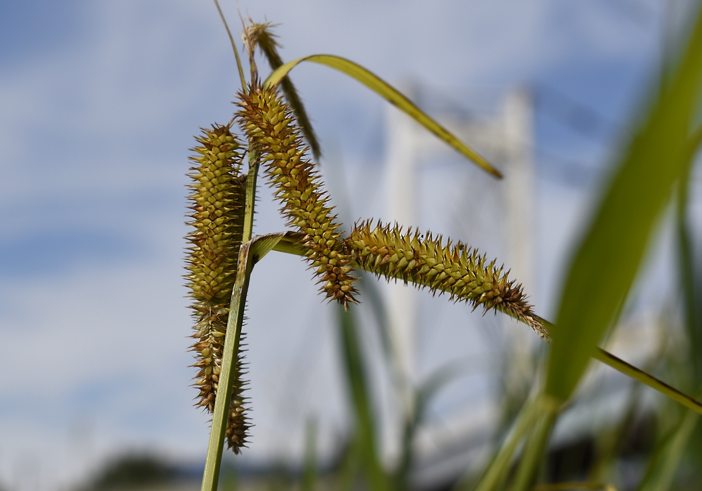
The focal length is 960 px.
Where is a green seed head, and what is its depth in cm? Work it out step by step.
Position in the image: (216, 259)
Edges: (216, 125), (230, 444)
Span in the image = √((230 − 216)² + (444 − 125)²) = 319 px
True span ≈ 5.3 cm
Depth = focal length × true span ÷ span in the image = 960 × 5.3 ÷ 319 = 15.9 cm
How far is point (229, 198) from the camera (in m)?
0.160
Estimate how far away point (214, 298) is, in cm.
16.0
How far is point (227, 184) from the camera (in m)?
0.160
